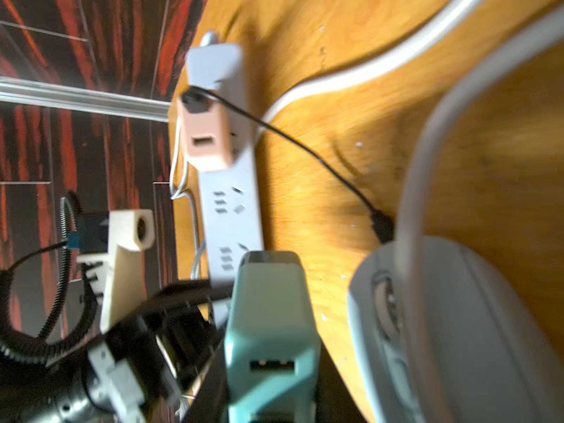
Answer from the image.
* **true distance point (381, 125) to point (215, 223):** 12.3 cm
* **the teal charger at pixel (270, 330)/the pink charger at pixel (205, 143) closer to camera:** The teal charger
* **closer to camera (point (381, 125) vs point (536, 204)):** Point (536, 204)
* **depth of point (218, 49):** 17.5 cm
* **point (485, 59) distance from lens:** 8.0 cm
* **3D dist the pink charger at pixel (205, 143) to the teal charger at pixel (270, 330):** 12.2 cm
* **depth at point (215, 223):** 17.5 cm
